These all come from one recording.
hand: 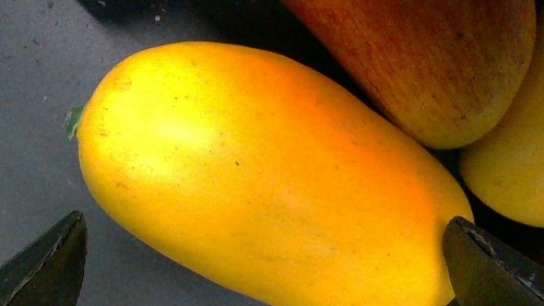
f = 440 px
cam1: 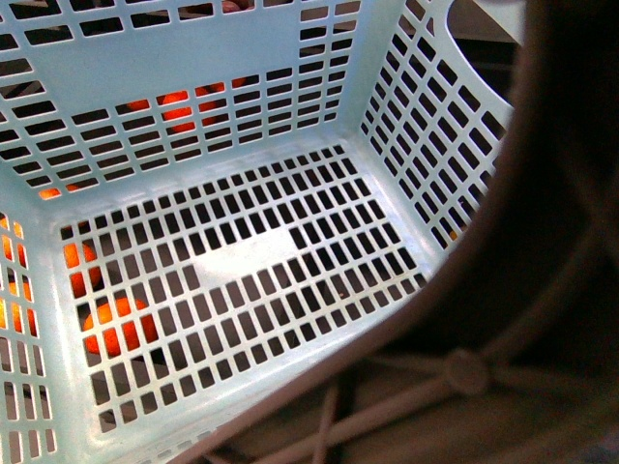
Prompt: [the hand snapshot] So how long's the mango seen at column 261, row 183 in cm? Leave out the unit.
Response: 9.2

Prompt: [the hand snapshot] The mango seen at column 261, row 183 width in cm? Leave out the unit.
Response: 5.5

